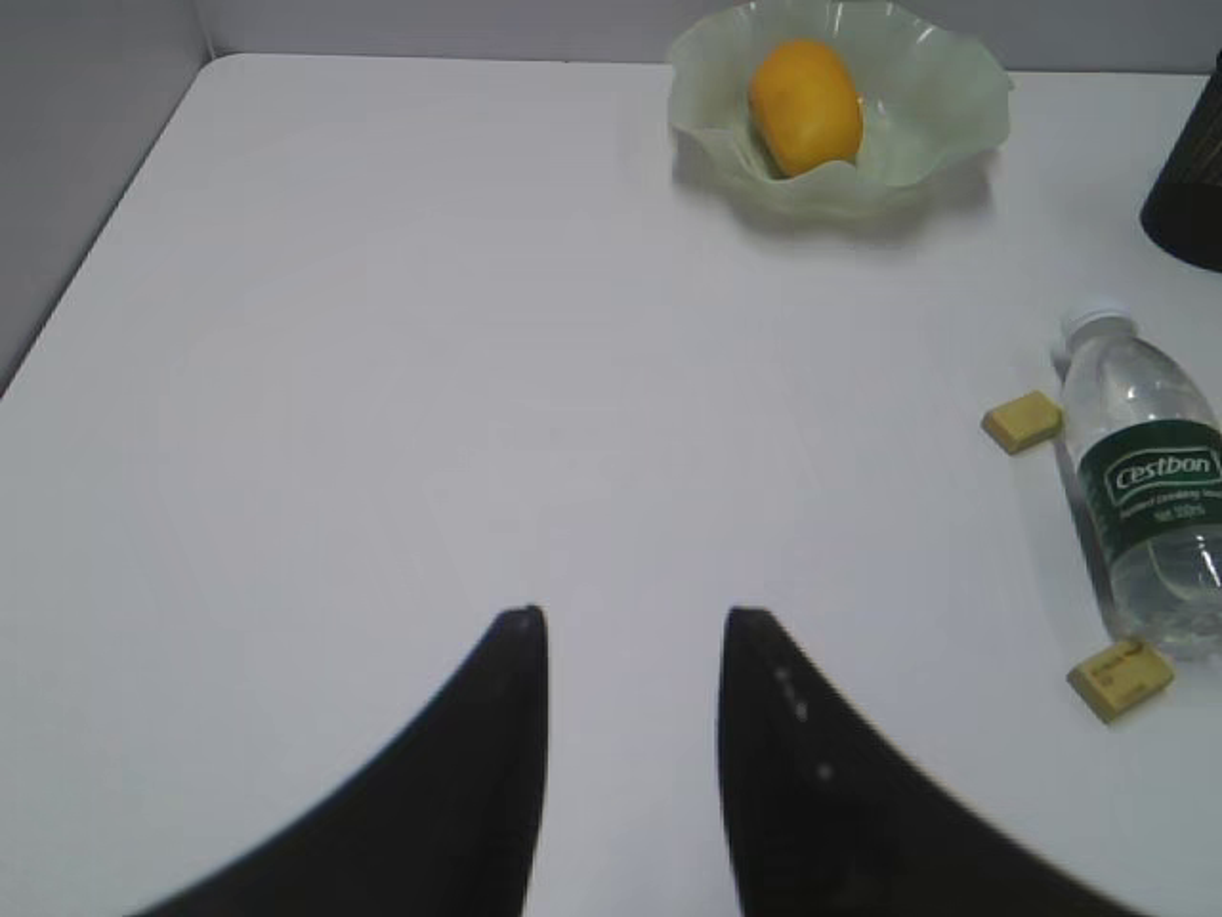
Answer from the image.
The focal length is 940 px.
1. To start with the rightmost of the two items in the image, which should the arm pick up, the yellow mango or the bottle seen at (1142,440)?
the bottle
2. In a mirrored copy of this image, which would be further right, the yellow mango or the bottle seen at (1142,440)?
the yellow mango
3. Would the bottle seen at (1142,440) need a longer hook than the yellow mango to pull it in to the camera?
no
